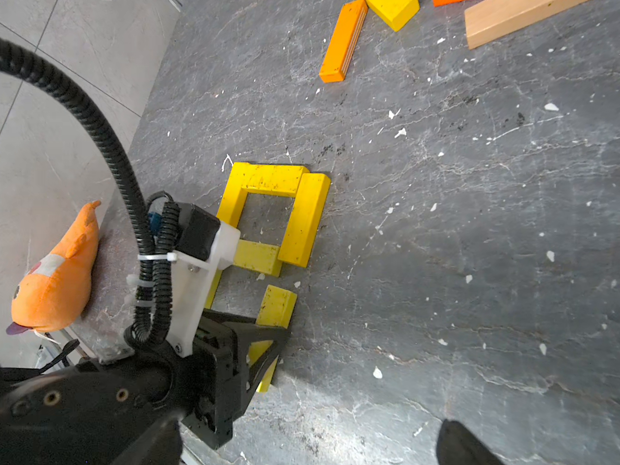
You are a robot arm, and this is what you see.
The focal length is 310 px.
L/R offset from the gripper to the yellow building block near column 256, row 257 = Left: 6.4 centimetres
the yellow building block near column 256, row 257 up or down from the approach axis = Down
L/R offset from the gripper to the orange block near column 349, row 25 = Right: 3.7 centimetres
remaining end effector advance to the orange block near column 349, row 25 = 35.9 centimetres
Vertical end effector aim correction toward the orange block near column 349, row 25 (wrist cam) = Up
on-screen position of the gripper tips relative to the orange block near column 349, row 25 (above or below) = Below
